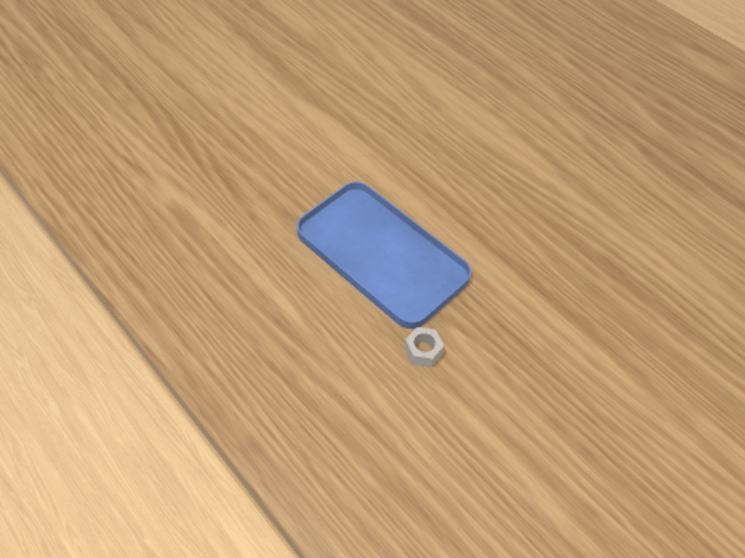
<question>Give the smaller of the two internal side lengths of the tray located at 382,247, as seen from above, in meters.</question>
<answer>0.10 m.</answer>
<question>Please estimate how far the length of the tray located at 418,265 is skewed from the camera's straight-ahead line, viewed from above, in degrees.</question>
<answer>49°.</answer>
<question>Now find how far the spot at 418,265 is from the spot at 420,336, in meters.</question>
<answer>0.09 m.</answer>
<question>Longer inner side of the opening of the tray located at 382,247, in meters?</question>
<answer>0.17 m.</answer>
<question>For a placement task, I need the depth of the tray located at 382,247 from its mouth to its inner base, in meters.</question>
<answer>0.01 m.</answer>
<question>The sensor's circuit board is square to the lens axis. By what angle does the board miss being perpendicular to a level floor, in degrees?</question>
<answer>55°.</answer>
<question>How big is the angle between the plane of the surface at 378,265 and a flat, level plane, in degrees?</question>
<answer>0°.</answer>
